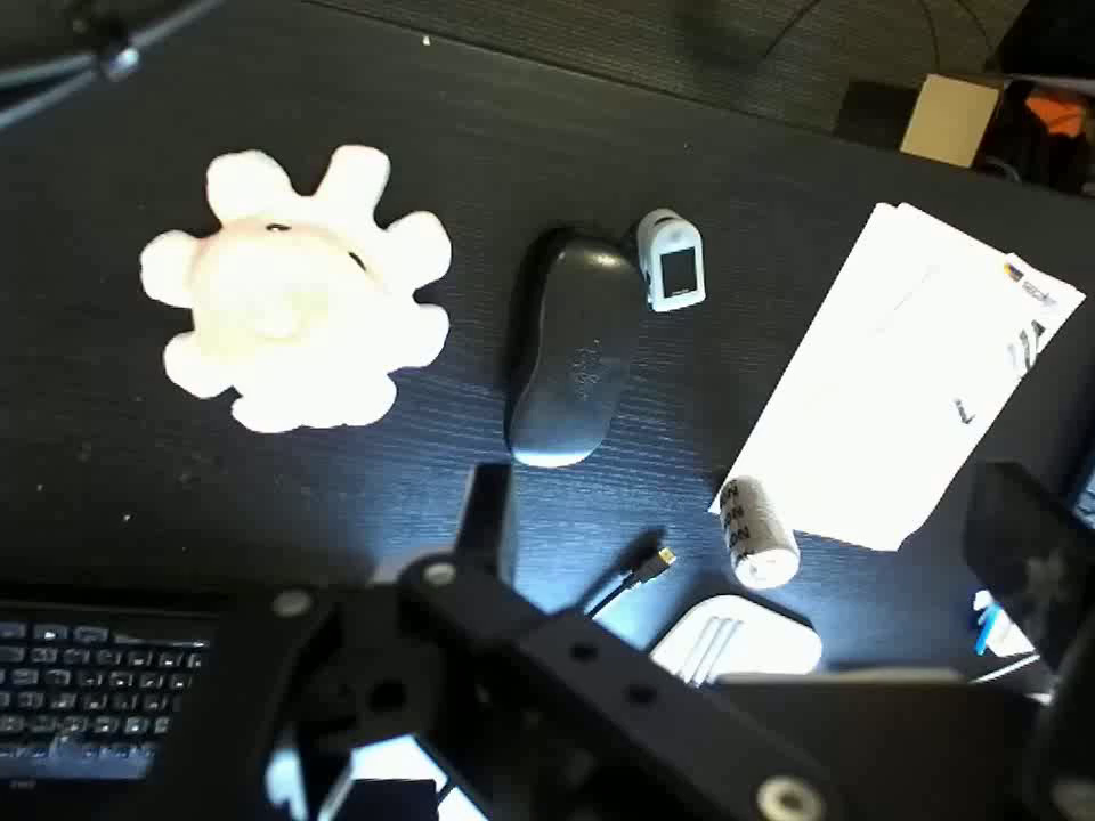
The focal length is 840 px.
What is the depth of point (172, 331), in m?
0.510
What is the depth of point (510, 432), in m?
0.575
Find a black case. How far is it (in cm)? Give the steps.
Location: (574, 352)
Endpoints: (527, 465), (605, 237)
Apparent span = √((605 - 527)² + (465 - 237)²) = 241 px
True span ≈ 16.7 cm
Distance = focal length × true span / apparent span = 840 × 16.7 / 241 = 58.2 cm
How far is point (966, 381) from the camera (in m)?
0.715
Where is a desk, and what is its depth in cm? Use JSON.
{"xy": [83, 479], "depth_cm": 54.3}
